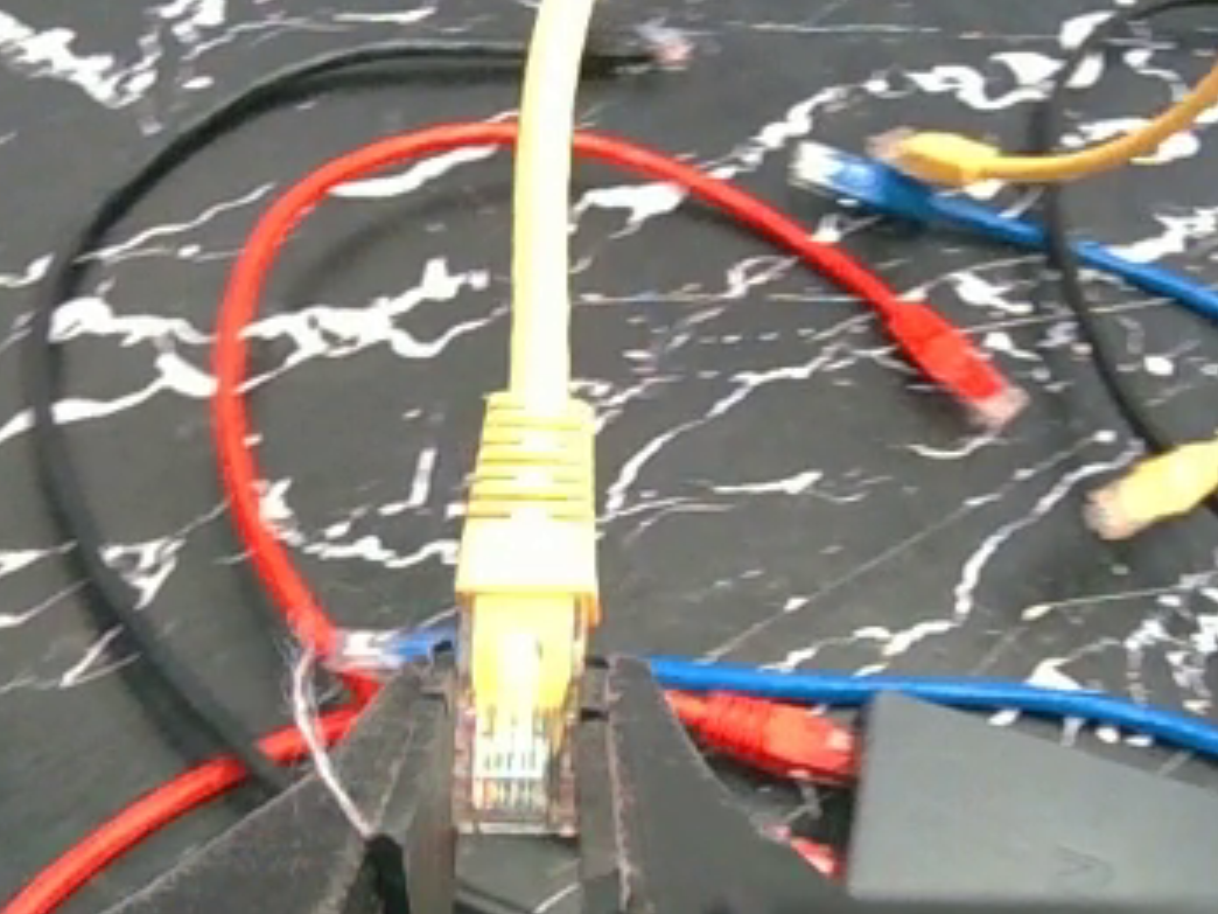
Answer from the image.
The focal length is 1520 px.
To centre the red plug at [929, 337] in a zoomed-in view, which direction should the image itself be dragged, left or right?
Answer: left
Stretching a string straight from the camera to each, which of the red plug at [929, 337] or the yellow plug at [526, 530] needs more string?
Answer: the red plug
To list the yellow plug at [526, 530] ahead of the red plug at [929, 337] when naming things across the image from one edge to the other, which edge, left or right, do you begin at?
Answer: left
